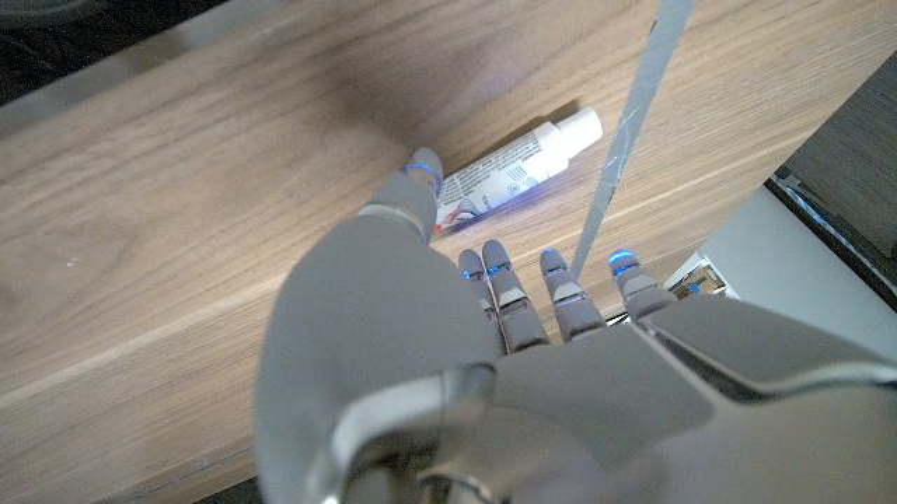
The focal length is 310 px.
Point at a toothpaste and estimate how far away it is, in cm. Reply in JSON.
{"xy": [512, 172], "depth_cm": 16.2}
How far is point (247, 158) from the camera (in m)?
0.129
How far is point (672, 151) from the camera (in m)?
0.230
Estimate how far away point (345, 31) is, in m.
0.106
